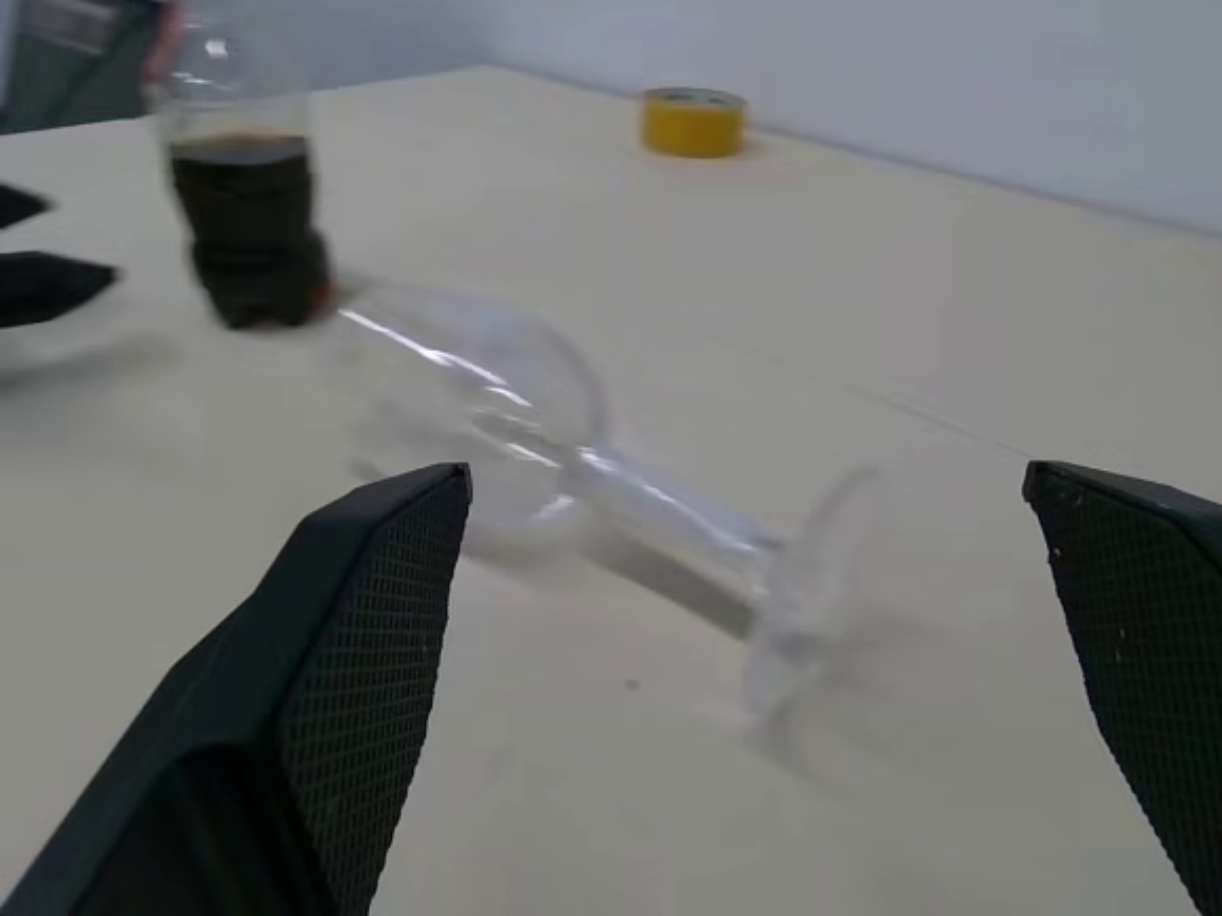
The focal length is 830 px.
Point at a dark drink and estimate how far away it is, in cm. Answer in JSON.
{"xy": [245, 186], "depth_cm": 34.4}
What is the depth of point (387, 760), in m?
0.074
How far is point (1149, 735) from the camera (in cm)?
7.7
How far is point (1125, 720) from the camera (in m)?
0.082
